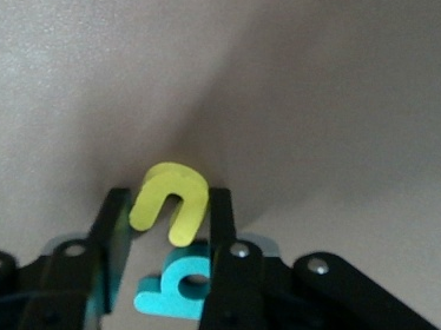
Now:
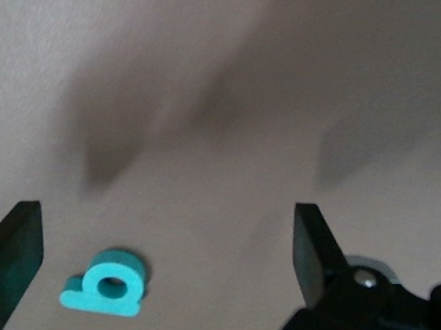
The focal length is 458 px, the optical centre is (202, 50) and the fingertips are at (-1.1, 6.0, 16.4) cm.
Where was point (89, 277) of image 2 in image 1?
[168, 275]
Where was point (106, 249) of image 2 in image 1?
[183, 245]
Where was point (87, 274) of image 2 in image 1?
[167, 271]
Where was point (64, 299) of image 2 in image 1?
[139, 303]
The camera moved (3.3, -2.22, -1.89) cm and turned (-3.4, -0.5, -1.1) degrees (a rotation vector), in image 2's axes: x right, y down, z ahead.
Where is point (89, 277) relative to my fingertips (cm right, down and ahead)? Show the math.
In image 1: (168, 275)
Lens distortion: small
With the camera's turn undone = (168, 275) rotated by (3.4, 0.5, 1.1) degrees = (169, 241)
Shift in x = 169 − 89 = 80 px
Pixels from centre = 169 − 202 = -33 px
Depth = (focal length × move right − pixels from centre × move ahead) / shift = (458 × 3.3 − (-33) × (-1.89)) / 80 = (1511.4 − 62.37) / 80 = 1449.03 / 80 = 18.1 cm
Right of the camera = (x − centre x) × depth / focal length = (89 − 202) × 18.1 / 458 = -4.5 cm
Down from the camera = (y − centre y) × depth / focal length = (277 − 50) × 18.1 / 458 = 9.0 cm
From the fingertips = (right, down, depth) − fingertips = (-4.5, 9.0, 18.1) − (-1.1, 6.0, 16.4) = (-3.4, 3.0, 1.7) cm
Between the fingers? no
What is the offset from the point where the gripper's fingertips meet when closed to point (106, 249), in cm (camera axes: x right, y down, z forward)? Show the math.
In image 1: (183, 245)
Lens distortion: small
With the camera's turn undone = (183, 245) rotated by (3.4, 0.5, 1.1) degrees = (184, 213)
Shift in x = 184 − 106 = 78 px
Pixels from centre = 184 − 202 = -18 px
Depth = (focal length × move right − pixels from centre × move ahead) / shift = (458 × 3.3 − (-18) × (-1.89)) / 78 = (1511.4 − 34.02) / 78 = 1477.38 / 78 = 18.9 cm
Right of the camera = (x − centre x) × depth / focal length = (106 − 202) × 18.9 / 458 = -4.0 cm
Down from the camera = (y − centre y) × depth / focal length = (249 − 50) × 18.9 / 458 = 8.2 cm
From the fingertips = (right, down, depth) − fingertips = (-4.0, 8.2, 18.9) − (-1.1, 6.0, 16.4) = (-2.9, 2.2, 2.5) cm
Between the fingers? no
